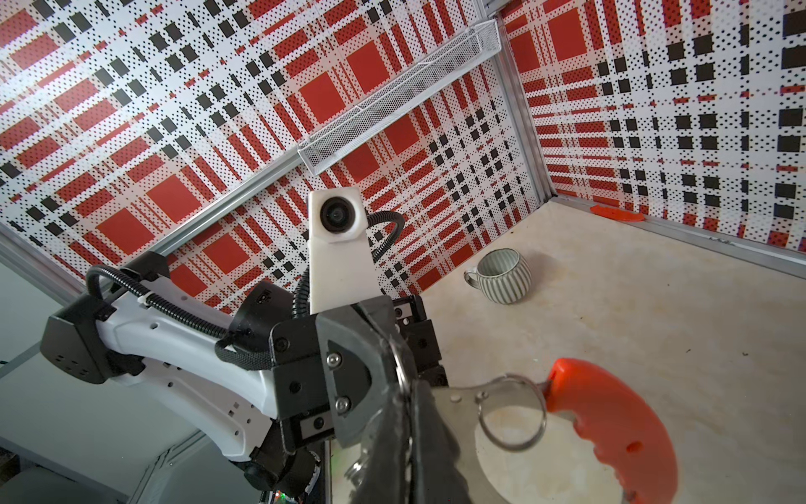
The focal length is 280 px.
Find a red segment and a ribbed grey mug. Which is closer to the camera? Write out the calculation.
Red segment: pixel (121, 228), depth ≈ 57.3 cm
Ribbed grey mug: pixel (499, 277), depth ≈ 52.0 cm
Depths: 52.0 < 57.3
Answer: ribbed grey mug
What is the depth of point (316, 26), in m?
0.554
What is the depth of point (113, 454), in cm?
74.7
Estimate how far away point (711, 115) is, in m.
0.402
